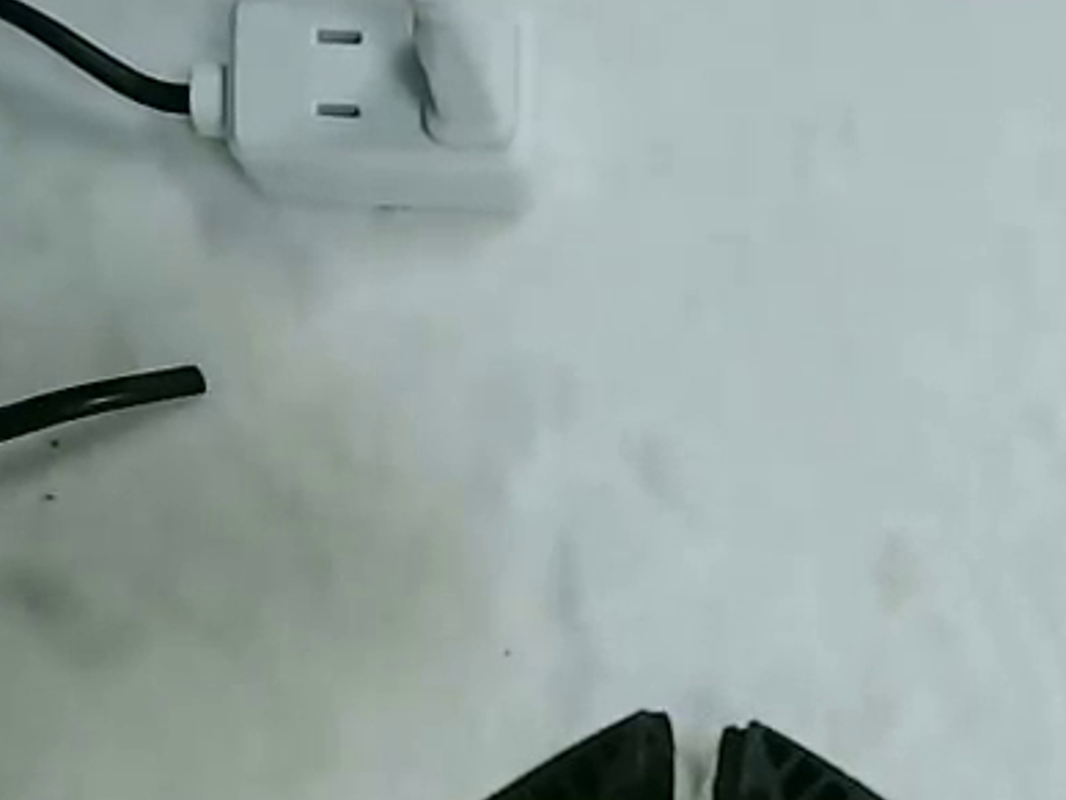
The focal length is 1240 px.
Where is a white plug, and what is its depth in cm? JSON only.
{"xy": [364, 100], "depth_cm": 19.6}
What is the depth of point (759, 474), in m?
0.214
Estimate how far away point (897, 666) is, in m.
0.213
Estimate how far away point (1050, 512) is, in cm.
21.6
